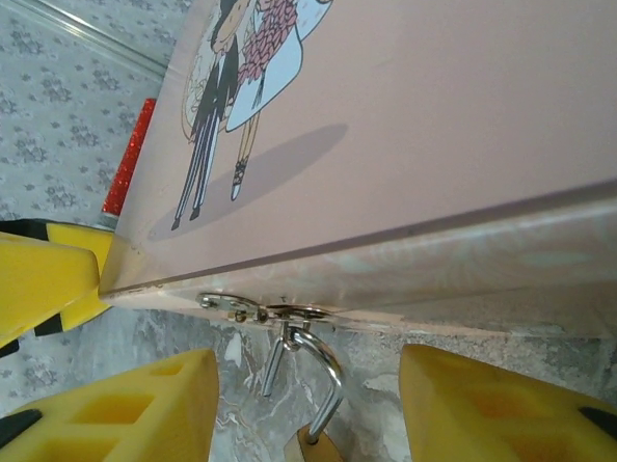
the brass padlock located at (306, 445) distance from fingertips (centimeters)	7
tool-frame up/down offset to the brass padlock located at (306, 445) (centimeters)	down: 6
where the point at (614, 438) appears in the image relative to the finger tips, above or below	below
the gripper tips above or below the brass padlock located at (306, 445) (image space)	above
